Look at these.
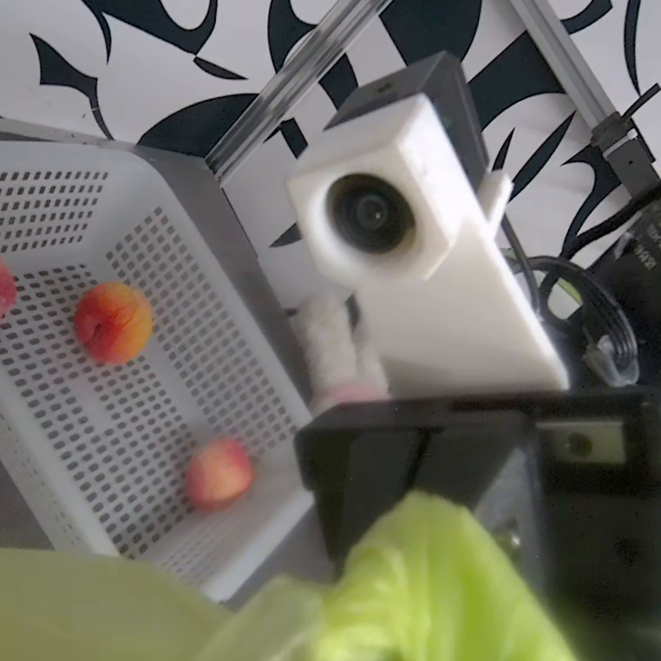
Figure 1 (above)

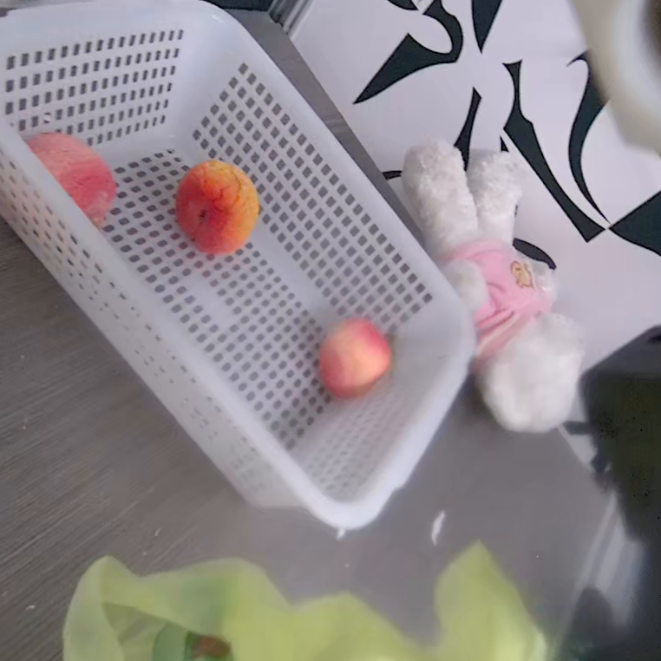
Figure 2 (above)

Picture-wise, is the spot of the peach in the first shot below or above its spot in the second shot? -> below
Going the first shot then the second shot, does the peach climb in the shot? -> yes
